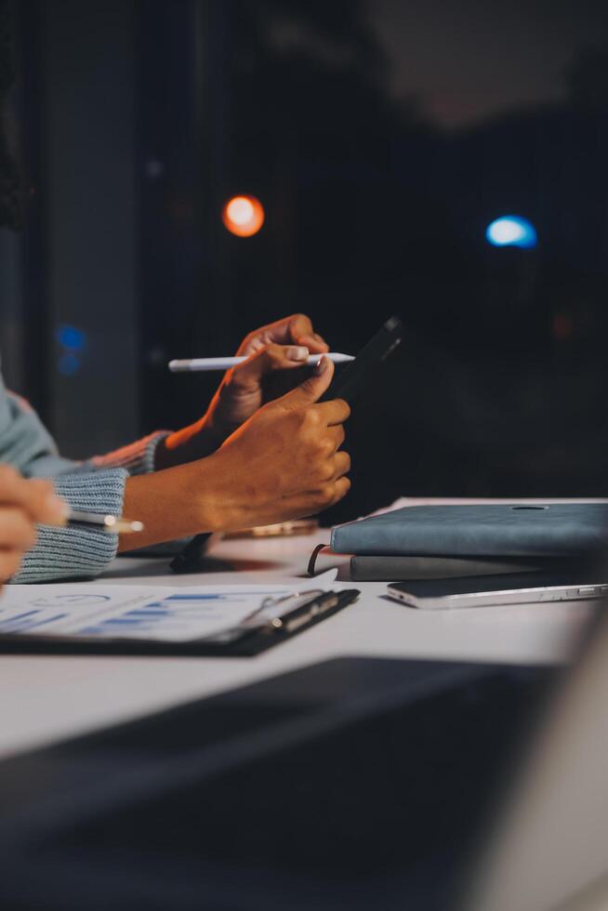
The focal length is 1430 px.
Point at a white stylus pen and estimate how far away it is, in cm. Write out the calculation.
Position in the image: (236, 361)
Opposite edges: (169, 366), (353, 357)
Size in pixels = √((353 − 169)² + (366 − 357)²) = 184 px
Actual size ≈ 16.1 cm
Depth = focal length × actual size / size in pixels = 1430 × 16.1 / 184 = 125.1 cm
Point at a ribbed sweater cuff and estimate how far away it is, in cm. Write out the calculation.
Position in the image: (77, 540)
Opposite edges: (45, 581), (116, 468)
Size in pixels = √((116 − 45)² + (581 − 468)²) = 133 px
Actual size ≈ 9.8 cm
Depth = focal length × actual size / size in pixels = 1430 × 9.8 / 133 = 105.4 cm
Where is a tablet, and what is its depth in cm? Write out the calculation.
Position in the image: (365, 363)
Opposite edges: (325, 401), (401, 322)
Size in pixels = √((401 − 325)² + (401 − 322)²) = 110 px
Actual size ≈ 8.8 cm
Depth = focal length × actual size / size in pixels = 1430 × 8.8 / 110 = 114.4 cm
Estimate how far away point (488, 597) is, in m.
0.899
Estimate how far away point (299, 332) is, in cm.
130.9
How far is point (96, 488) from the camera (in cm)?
106.2
